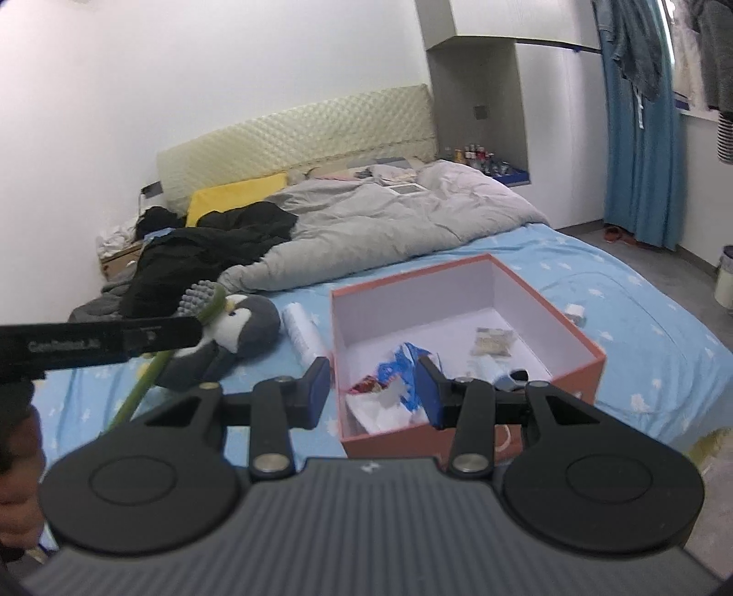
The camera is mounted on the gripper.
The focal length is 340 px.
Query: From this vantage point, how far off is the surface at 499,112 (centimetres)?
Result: 191.3
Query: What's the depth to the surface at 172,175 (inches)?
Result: 75.2
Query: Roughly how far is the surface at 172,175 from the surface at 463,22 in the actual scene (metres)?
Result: 2.004
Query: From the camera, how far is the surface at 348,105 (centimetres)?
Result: 191.5
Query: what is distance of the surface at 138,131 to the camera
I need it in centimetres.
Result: 177.9
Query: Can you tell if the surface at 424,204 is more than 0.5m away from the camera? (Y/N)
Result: Y.
